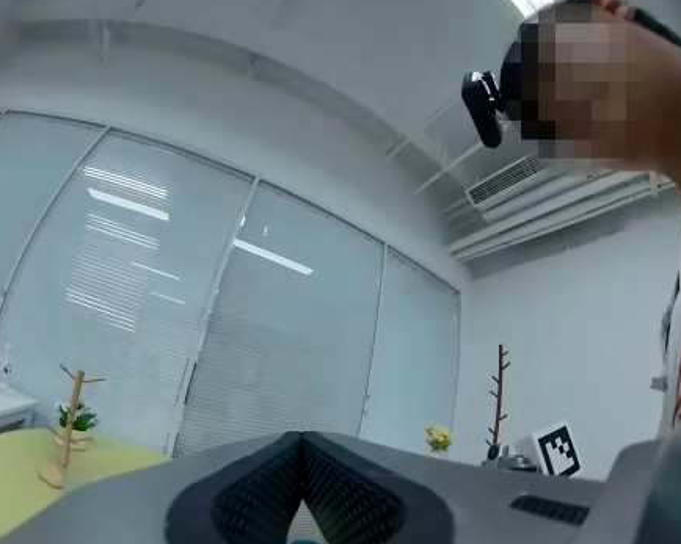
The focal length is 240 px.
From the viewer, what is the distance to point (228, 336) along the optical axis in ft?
3.497

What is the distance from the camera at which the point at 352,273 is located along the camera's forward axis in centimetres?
165.7

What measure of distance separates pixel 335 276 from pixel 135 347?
3.990ft

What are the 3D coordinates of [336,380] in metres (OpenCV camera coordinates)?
(-0.009, 0.639, 1.313)

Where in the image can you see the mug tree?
(65, 428)

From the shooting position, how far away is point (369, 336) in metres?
1.560

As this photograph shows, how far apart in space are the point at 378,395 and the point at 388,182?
1876 millimetres

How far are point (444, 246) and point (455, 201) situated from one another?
2.174ft

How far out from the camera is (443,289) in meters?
2.254

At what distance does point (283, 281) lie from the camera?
53.01 inches

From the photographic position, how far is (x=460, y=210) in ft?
8.742

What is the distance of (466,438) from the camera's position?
1724mm

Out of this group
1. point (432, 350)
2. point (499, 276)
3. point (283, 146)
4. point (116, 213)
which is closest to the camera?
point (116, 213)

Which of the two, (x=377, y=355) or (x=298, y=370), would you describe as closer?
(x=298, y=370)

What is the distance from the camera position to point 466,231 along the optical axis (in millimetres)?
2699

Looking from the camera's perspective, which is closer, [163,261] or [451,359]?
[163,261]

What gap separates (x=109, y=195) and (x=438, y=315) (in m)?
2.561

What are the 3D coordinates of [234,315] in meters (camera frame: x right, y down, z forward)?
(-0.543, 0.217, 1.122)
